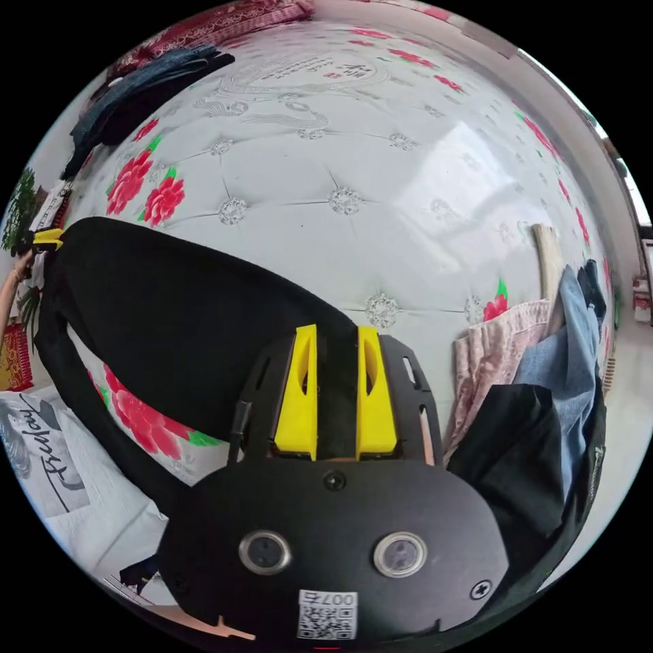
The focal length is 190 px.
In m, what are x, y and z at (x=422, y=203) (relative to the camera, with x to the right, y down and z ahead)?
(0.118, -0.157, 0.184)

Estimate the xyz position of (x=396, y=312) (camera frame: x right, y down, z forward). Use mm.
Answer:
(77, -21, 195)

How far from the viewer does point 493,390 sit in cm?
17.4

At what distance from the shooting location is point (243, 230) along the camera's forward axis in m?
0.185

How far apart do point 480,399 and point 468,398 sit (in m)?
0.017

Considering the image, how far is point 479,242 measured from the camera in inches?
7.43

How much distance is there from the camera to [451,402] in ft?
0.679

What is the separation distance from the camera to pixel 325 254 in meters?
0.189

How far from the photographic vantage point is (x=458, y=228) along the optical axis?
187 mm

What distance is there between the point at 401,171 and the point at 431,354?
0.753 ft

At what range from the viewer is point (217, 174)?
6.93 inches

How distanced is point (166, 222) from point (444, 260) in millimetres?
361

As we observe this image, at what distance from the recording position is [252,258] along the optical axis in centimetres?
18.8

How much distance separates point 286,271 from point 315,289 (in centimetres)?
3.6

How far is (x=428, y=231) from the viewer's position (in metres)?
0.188

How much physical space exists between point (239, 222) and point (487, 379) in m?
0.347

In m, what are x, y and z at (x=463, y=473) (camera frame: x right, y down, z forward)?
(0.182, 0.184, 0.170)

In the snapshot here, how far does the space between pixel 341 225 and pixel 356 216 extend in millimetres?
20
